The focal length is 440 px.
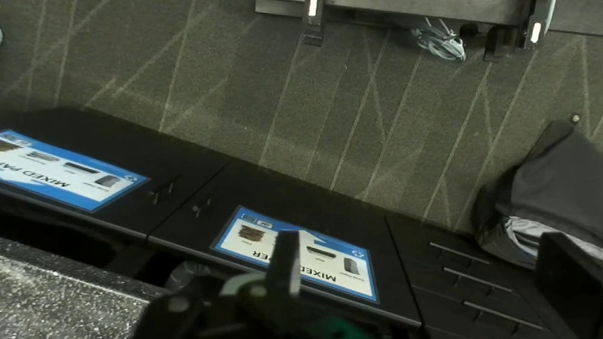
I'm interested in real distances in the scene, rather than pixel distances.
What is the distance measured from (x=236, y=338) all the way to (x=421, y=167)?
4.181 ft

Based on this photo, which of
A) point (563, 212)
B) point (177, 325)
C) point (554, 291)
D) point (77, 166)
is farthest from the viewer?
point (563, 212)

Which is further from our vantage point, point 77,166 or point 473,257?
point 473,257

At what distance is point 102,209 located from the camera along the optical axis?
0.731 meters

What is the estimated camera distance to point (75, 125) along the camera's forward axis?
3.656ft

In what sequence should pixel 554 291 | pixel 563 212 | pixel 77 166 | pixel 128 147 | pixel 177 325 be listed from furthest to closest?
pixel 563 212 → pixel 128 147 → pixel 77 166 → pixel 554 291 → pixel 177 325

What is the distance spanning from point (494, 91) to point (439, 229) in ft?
1.438

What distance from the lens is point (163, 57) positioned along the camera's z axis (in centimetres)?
131.2

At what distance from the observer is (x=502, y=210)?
3.739ft

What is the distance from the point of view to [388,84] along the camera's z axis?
128.2 centimetres

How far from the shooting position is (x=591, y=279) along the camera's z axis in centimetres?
11.9

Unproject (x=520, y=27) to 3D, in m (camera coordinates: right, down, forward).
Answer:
(0.255, -0.166, 0.504)

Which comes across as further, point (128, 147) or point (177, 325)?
point (128, 147)

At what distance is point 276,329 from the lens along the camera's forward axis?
3.75 inches

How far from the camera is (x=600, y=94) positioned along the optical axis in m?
1.244

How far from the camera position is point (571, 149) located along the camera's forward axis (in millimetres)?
1252

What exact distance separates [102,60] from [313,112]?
2.028 feet

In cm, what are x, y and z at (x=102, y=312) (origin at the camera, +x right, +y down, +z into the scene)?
(-22.8, 16.5, 52.5)

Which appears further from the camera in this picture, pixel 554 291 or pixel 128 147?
pixel 128 147

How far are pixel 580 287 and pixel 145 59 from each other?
53.10 inches

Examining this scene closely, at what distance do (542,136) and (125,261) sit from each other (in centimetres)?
117.4

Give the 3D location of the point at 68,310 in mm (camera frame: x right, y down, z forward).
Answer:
(-266, 162, 527)

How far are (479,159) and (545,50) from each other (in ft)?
1.174
